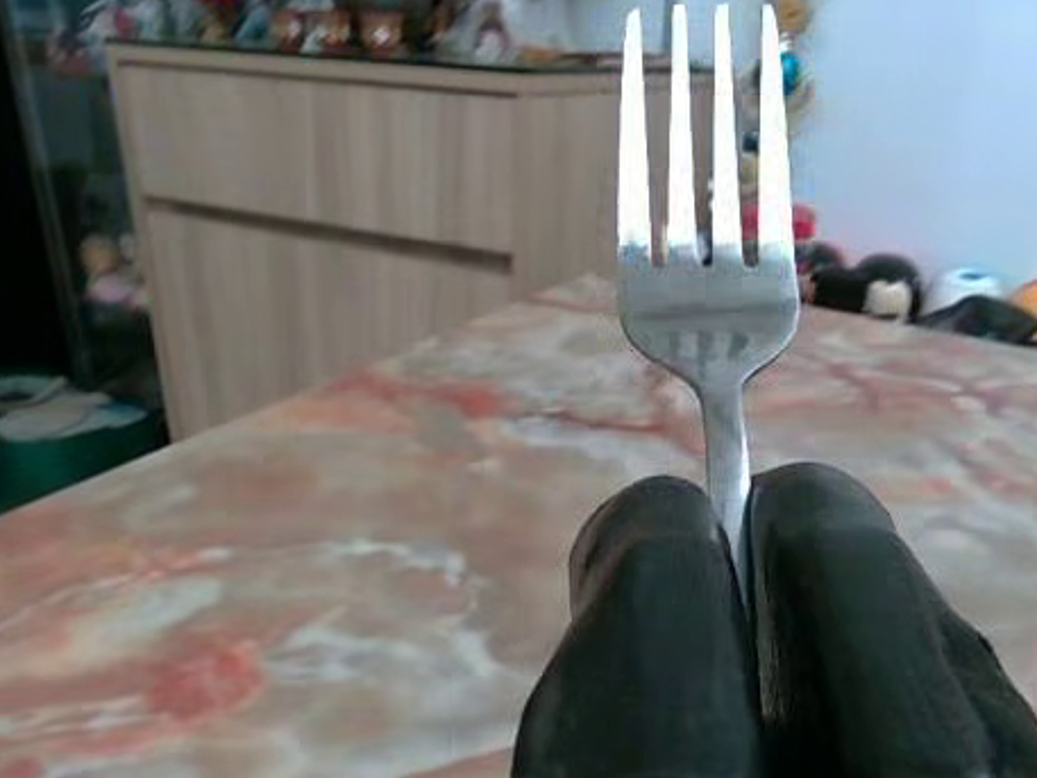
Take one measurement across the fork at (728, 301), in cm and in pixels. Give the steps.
Real size ≈ 2.4 cm
Edges: (618, 301), (797, 301)
Size in the image = 797 - 618 = 179 px
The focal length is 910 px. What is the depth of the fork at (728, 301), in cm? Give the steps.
Depth = focal length · real size / size in the image = 910 · 2.4 / 179 = 12.2 cm
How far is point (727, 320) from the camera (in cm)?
11.9
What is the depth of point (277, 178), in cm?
101.8
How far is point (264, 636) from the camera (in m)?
0.339
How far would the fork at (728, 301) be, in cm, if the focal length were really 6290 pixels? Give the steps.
Depth = focal length · real size / size in the image = 6290 · 2.4 / 179 = 84.3 cm
